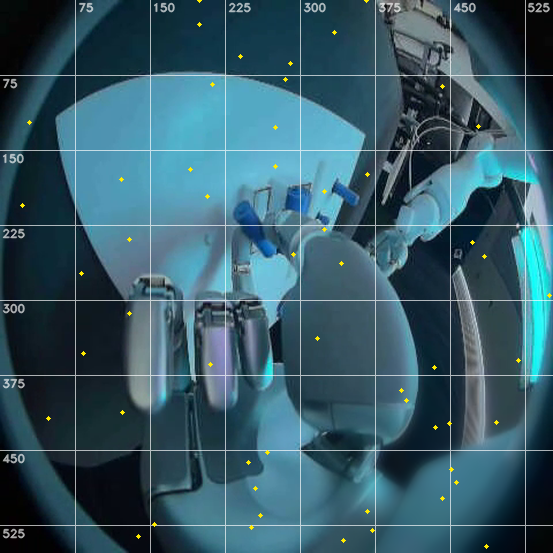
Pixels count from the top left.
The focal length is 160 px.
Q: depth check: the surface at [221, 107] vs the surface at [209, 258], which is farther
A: It's the surface at [209, 258].
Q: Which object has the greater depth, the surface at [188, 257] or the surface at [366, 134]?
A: The surface at [366, 134] lies farther out.
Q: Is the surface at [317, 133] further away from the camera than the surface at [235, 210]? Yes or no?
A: yes
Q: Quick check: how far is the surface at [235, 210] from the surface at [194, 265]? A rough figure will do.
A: Looks like 2 inches.
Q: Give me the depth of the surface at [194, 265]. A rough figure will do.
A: 5 inches from the camera.
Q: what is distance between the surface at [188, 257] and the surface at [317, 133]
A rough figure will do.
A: Estimated: 7 inches.
